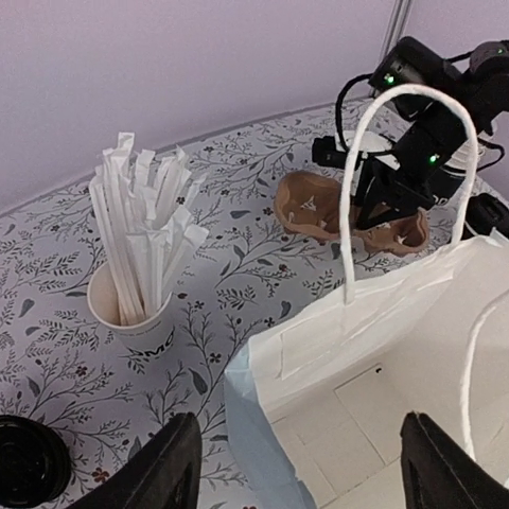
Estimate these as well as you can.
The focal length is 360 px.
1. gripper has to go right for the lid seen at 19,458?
no
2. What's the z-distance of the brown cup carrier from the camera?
50.6cm
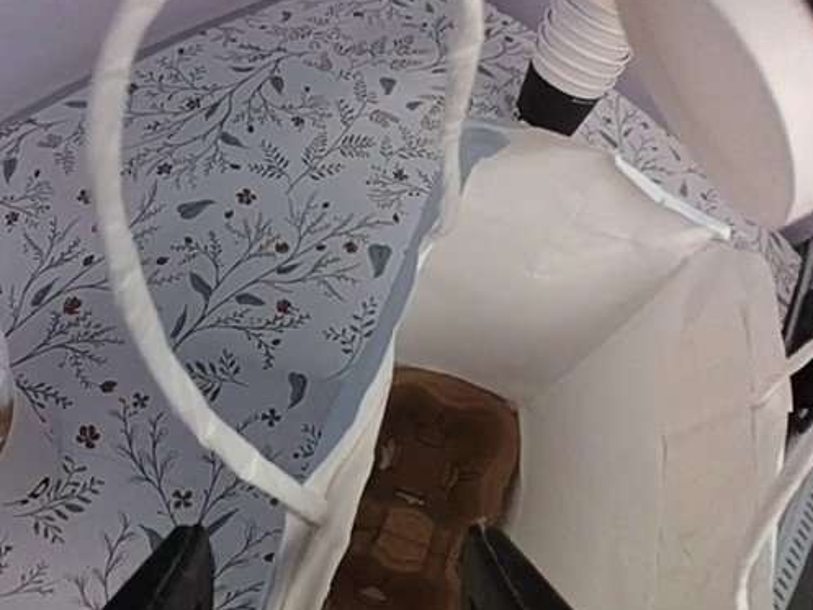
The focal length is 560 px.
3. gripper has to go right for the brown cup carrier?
yes
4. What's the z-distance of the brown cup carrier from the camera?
35.8cm
